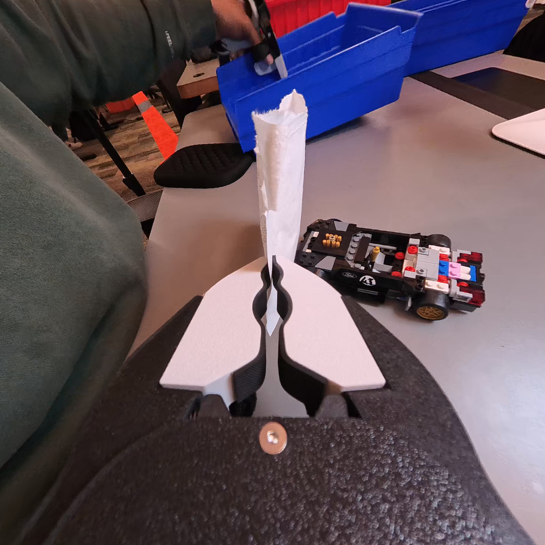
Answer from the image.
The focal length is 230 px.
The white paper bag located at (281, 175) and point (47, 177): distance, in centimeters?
24.4 centimetres
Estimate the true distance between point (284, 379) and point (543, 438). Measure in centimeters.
17.7 centimetres
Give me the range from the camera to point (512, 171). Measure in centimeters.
28.1 centimetres
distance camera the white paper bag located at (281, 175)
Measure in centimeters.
10.8 centimetres
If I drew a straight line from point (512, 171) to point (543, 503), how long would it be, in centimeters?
32.5 centimetres
